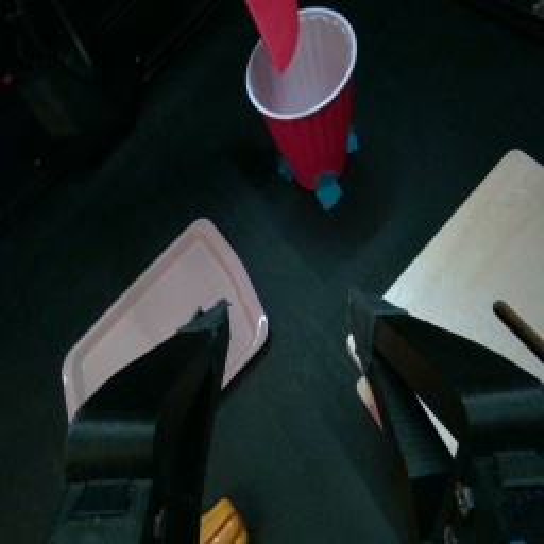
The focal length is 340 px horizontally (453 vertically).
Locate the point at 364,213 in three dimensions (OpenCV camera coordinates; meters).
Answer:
(0.096, -0.046, 0.343)

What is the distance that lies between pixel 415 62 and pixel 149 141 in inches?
14.24

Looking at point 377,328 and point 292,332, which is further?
point 292,332

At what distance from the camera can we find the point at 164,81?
52.1 centimetres

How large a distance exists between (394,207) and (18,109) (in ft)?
1.694

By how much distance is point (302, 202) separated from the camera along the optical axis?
370 millimetres

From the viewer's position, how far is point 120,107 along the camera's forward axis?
18.68 inches

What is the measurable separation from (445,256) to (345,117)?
0.483 ft

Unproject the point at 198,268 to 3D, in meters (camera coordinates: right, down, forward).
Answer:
(-0.082, -0.003, 0.375)

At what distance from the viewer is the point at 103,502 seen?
6.8 centimetres

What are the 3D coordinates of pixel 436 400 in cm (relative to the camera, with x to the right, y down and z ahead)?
(4.1, 2.3, 8.1)

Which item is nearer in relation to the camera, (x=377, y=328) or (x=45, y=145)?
(x=377, y=328)

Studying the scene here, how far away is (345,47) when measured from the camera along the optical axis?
0.295 m

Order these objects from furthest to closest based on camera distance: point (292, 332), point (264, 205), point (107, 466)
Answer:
point (264, 205) → point (292, 332) → point (107, 466)

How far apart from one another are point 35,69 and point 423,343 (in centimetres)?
52.0

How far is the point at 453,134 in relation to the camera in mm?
343

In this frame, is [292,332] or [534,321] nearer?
[534,321]

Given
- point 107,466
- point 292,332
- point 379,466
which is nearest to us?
point 107,466

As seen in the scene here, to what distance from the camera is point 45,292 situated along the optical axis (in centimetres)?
44.1

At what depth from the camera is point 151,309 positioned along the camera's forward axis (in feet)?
1.228

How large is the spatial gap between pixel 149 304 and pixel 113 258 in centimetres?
9.0

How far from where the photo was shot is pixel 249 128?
0.436m

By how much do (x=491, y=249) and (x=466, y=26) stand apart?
0.298m
